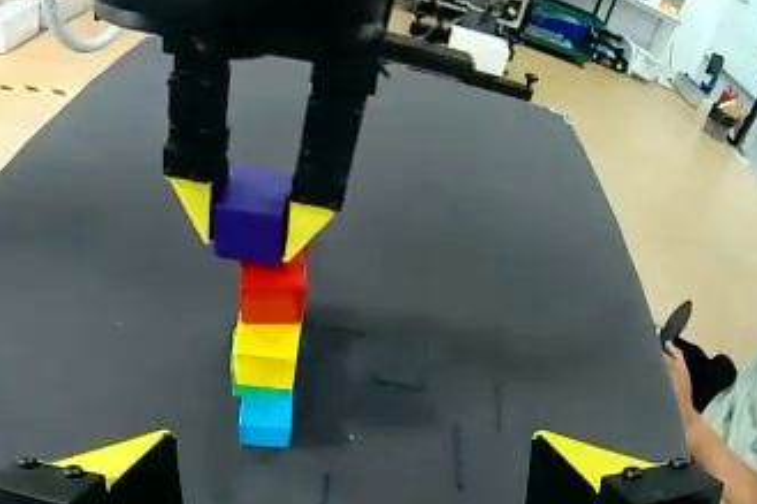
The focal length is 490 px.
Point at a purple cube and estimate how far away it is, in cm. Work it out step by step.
Location: (256, 194)
Endpoints: (245, 261), (255, 169)
Size in pixels = sqrt((255 - 245)^2 + (261 - 169)^2) = 93 px
Physical size: about 4.2 cm
Distance from the camera = focal length * physical size / size in pixels = 490 * 4.2 / 93 = 22.1 cm
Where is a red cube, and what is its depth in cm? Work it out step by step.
Location: (272, 291)
Endpoints: (240, 288), (307, 288)
Size in pixels = 307 - 240 = 67 px
Physical size: about 3.1 cm
Distance from the camera = focal length * physical size / size in pixels = 490 * 3.1 / 67 = 22.7 cm
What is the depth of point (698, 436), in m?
0.528
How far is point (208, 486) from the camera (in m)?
0.251
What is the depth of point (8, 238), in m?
0.337
